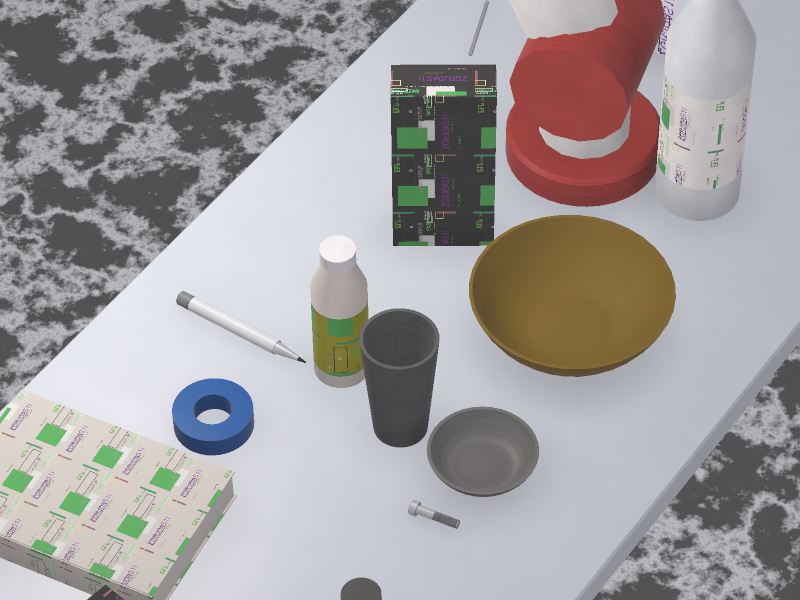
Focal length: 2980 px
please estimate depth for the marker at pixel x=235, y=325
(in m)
2.56 meters
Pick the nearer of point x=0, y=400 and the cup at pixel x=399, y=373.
The cup at pixel x=399, y=373
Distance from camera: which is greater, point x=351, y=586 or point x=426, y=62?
Point x=426, y=62
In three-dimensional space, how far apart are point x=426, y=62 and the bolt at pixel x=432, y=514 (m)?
0.54 meters
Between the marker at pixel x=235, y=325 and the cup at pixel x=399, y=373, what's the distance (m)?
0.22 meters
